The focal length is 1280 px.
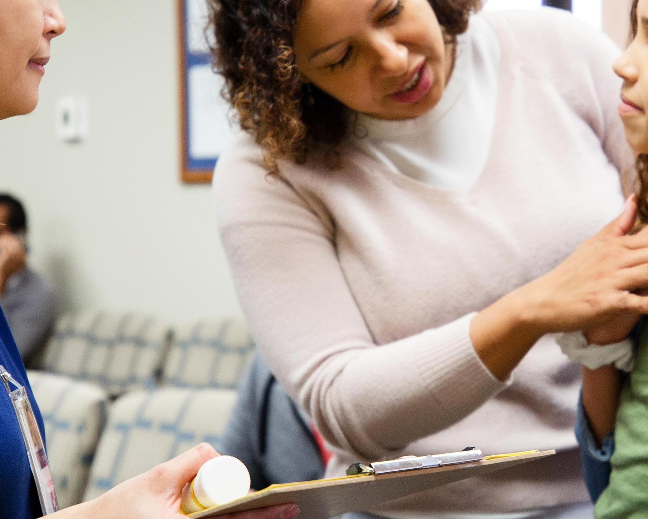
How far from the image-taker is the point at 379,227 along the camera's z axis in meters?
1.43

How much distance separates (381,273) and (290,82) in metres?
0.23

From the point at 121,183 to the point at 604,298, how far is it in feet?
13.1

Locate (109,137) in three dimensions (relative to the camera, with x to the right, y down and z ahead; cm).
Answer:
(-84, -48, 503)

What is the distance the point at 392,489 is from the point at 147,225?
4004 millimetres

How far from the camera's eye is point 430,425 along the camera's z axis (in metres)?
1.32

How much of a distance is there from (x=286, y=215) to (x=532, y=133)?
30 centimetres

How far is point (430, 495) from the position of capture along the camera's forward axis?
1.39m

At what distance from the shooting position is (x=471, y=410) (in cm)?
130

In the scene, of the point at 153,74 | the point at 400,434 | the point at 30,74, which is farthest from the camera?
the point at 153,74

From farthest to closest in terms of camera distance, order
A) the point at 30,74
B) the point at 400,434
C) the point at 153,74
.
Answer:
the point at 153,74 → the point at 400,434 → the point at 30,74

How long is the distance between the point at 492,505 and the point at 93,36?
3.96 metres

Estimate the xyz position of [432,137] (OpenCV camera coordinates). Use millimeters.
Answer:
(126, -141, 1469)

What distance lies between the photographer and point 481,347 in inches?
49.1

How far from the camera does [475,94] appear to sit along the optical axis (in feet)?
4.90

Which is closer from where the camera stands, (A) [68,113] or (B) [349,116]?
(B) [349,116]

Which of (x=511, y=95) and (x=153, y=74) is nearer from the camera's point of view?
(x=511, y=95)

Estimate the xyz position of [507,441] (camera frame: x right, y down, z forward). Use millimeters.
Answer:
(202, 200, 1406)

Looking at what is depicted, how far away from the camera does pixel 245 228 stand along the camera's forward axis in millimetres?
1429

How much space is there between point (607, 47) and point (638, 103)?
0.28m

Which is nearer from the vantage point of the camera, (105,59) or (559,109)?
(559,109)

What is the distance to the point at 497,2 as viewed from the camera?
13.9ft

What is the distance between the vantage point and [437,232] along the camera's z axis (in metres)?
1.42
